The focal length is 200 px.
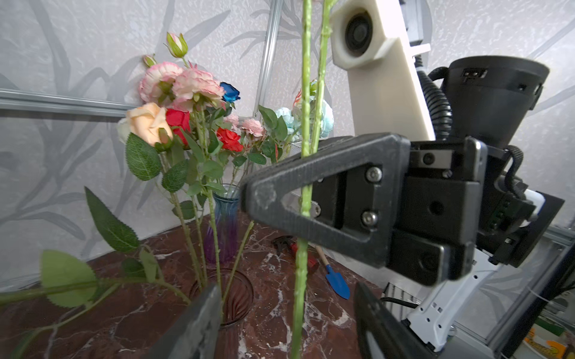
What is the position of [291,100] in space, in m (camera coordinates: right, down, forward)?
(0.020, -0.310, 0.848)

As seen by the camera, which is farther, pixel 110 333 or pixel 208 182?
pixel 110 333

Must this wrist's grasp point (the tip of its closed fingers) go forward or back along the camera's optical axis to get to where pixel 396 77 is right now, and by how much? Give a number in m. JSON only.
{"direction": "forward", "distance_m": 0.020}

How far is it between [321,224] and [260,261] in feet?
2.164

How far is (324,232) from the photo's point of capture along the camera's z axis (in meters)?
0.092

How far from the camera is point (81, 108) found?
1.431 feet

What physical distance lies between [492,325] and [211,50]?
1.184m

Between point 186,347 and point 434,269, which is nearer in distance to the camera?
point 186,347

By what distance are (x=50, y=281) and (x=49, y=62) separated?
0.483 metres

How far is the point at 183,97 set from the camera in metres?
0.292

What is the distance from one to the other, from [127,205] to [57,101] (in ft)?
1.011

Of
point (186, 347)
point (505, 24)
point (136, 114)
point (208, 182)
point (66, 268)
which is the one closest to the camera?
point (186, 347)

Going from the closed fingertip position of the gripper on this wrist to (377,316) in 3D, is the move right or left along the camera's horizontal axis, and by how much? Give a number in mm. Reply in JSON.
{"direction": "right", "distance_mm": 33}

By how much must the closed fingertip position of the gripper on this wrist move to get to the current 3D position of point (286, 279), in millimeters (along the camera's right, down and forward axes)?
(1, 252, 556)

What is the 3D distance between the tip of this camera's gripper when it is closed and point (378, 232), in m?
0.054

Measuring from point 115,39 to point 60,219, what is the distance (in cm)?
42.9

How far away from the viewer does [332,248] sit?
0.095 metres

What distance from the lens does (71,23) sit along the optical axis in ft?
1.337

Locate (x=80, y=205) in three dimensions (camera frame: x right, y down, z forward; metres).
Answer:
(-0.532, 0.063, 0.518)

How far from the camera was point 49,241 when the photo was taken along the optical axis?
1.609 feet

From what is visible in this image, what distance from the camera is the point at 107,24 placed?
0.449 meters

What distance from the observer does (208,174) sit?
29.0cm

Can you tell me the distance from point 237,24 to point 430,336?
96.3 cm

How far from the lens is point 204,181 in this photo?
1.017 ft

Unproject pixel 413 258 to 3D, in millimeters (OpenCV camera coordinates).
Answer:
(62, 36, 98)

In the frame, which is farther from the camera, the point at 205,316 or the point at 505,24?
the point at 505,24

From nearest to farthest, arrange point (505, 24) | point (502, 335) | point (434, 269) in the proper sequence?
point (434, 269) → point (505, 24) → point (502, 335)
